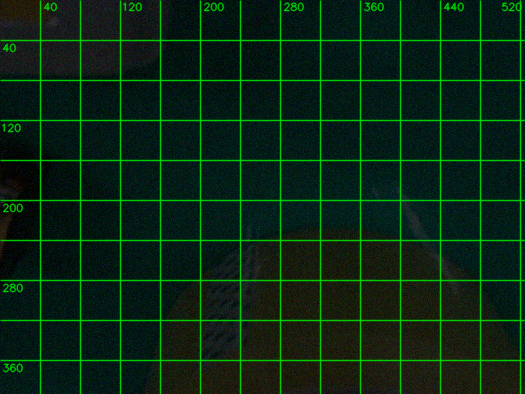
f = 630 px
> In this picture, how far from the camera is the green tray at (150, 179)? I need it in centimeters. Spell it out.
Seventeen centimetres
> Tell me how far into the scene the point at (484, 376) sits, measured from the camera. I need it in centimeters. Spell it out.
Thirteen centimetres
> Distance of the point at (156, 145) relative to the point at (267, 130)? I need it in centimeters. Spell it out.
Three centimetres
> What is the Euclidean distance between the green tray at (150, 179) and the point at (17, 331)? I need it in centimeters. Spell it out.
Seven centimetres
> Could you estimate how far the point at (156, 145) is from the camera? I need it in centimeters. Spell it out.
Sixteen centimetres
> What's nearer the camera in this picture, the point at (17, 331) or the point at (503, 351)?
The point at (503, 351)
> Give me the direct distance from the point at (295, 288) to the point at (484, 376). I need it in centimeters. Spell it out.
Five centimetres
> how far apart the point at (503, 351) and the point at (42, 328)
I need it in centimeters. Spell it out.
Thirteen centimetres
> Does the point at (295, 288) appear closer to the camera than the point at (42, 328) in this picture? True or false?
True
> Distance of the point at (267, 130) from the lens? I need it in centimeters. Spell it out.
Sixteen centimetres
